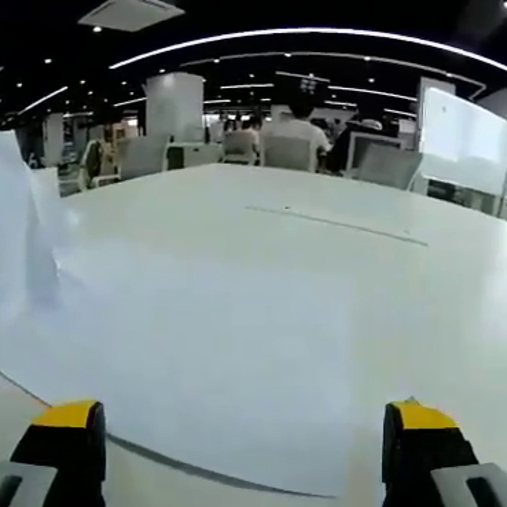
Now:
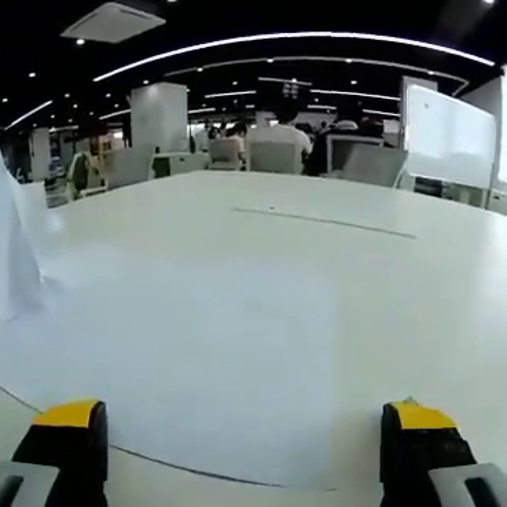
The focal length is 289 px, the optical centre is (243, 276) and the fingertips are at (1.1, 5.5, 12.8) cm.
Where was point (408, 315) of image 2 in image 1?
[417, 324]
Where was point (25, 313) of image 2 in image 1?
[40, 308]
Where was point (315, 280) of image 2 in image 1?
[329, 286]
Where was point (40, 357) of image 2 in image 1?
[55, 354]
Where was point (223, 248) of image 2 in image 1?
[239, 248]
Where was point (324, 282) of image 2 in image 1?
[338, 288]
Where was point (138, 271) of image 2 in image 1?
[155, 269]
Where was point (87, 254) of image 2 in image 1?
[103, 249]
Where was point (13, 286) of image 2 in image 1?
[29, 280]
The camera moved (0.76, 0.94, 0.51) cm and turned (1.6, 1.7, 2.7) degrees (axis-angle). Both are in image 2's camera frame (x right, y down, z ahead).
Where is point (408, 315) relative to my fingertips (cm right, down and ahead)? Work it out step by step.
In image 1: (417, 324)
Lens distortion: too large to triangulate
Depth by eye ≈ 19.2 cm
Right of the camera ≈ 12.5 cm
Down from the camera ≈ 2.9 cm
Offset = (right, down, depth) - fingertips = (12.5, 2.9, 19.2) - (1.1, 5.5, 12.8) = (11.4, -2.6, 6.4) cm
Between the fingers? no
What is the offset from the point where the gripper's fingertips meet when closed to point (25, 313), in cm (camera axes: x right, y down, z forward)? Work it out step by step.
In image 1: (40, 308)
Lens distortion: large, but it mostly cancels out here
Without the rotation = (40, 308) rotated by (-1.6, -1.7, -2.7) degrees = (28, 327)
Disparity in y = 327 - 313 = 14 px
Pixels from centre = 327 - 276 = 51 px
Depth = (focal length × move down - pixels from centre × move ahead) / disparity = (289 × 0.94 - 51 × 0.51) / 14 = (271.66 - 26.01) / 14 = 245.65 / 14 = 17.5 cm
Right of the camera ≈ -16.8 cm
Down from the camera ≈ 2.9 cm
Offset = (right, down, depth) - fingertips = (-16.8, 2.9, 17.5) - (1.1, 5.5, 12.8) = (-17.9, -2.6, 4.7) cm
Between the fingers? no
